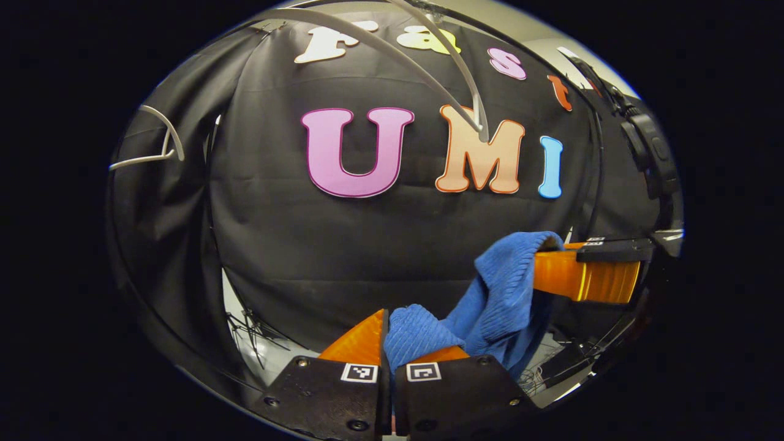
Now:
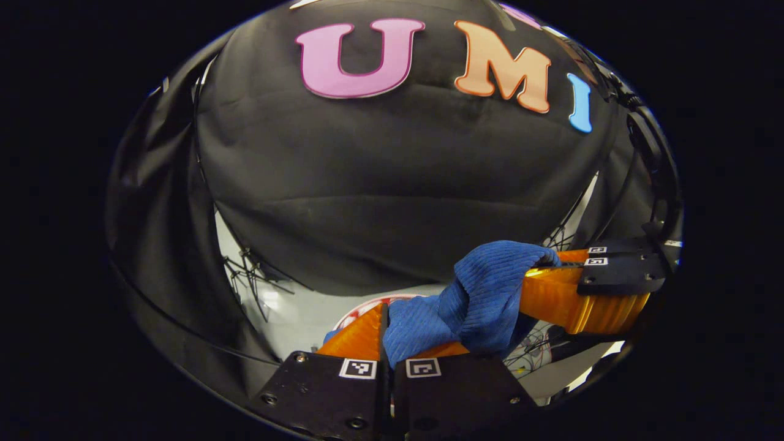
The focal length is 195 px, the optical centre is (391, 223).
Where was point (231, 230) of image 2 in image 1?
[236, 292]
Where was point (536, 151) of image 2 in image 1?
[508, 228]
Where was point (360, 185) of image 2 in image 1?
[357, 271]
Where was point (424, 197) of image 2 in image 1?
[411, 279]
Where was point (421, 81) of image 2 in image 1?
[408, 182]
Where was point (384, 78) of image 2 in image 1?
[378, 179]
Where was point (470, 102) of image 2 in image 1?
[448, 197]
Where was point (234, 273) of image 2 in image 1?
[235, 327]
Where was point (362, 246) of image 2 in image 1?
[357, 318]
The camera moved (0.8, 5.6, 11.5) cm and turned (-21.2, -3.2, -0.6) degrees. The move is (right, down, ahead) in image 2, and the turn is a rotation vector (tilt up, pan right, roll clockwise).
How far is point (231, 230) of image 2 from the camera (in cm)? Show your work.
In image 1: (236, 292)
Lens distortion: too large to triangulate
Estimated depth: about 56.7 cm
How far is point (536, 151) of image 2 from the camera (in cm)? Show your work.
In image 1: (508, 228)
Lens distortion: too large to triangulate
Estimated depth: about 42.9 cm
